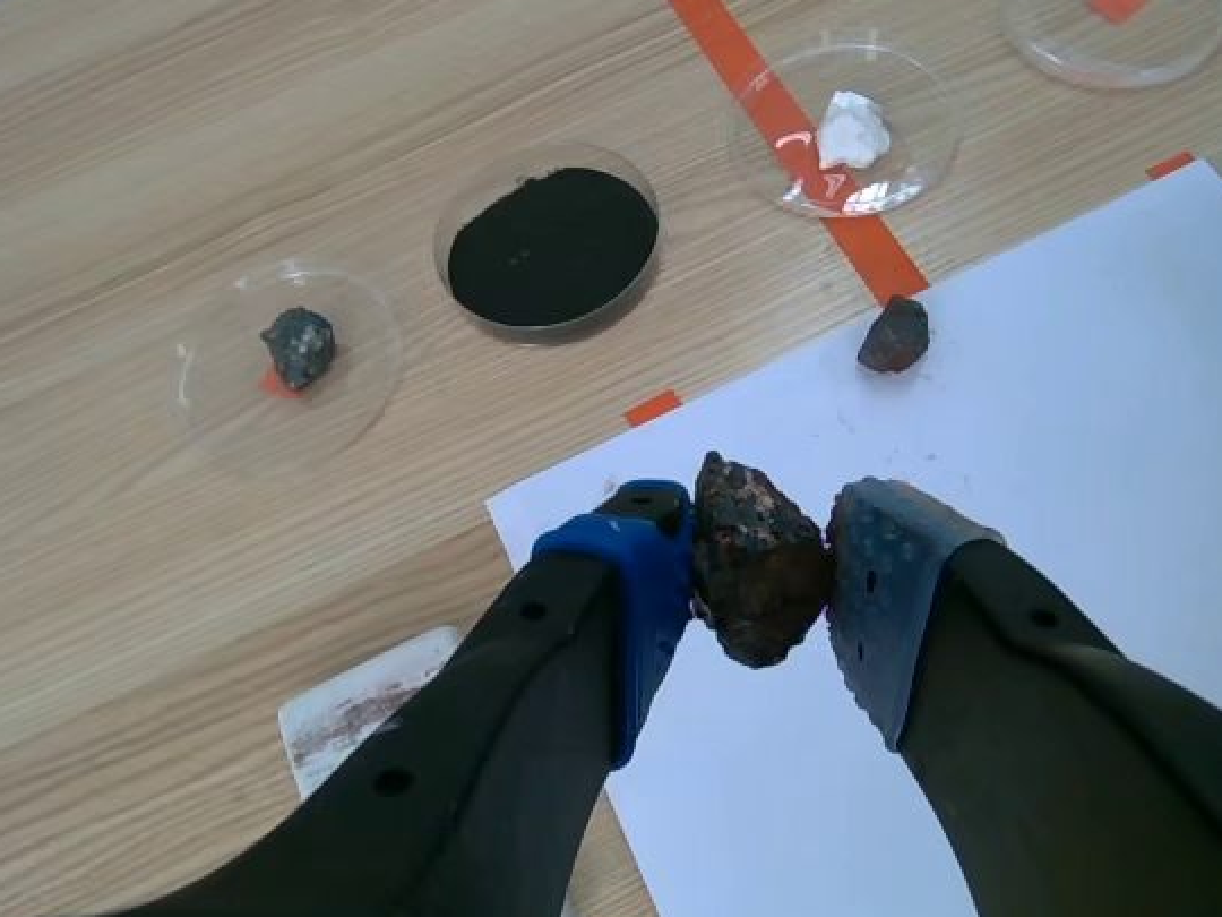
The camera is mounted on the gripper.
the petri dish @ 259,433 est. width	4 in.
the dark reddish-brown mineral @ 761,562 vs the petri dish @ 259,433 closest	The dark reddish-brown mineral.
